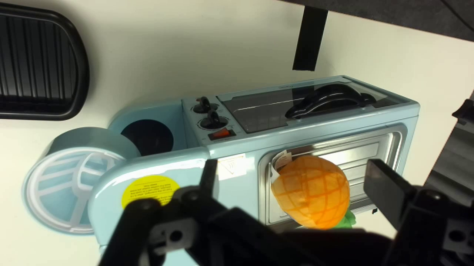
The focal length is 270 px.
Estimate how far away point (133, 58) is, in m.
0.43
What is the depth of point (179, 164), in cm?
29.6
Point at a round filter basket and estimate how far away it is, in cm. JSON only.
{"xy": [78, 192], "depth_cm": 34.3}
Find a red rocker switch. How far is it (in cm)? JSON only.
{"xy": [221, 133], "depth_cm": 32.9}
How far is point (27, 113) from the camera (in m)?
0.41
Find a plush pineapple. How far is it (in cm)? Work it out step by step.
Pixel: (313, 192)
Edge pixels: (270, 185), (350, 196)
Apparent span = sqrt((350 - 270)**2 + (196 - 185)**2) = 81 px
Physical span ~ 9.4 cm
Distance = focal length * physical span / apparent span = 270 * 9.4 / 81 = 31.3 cm
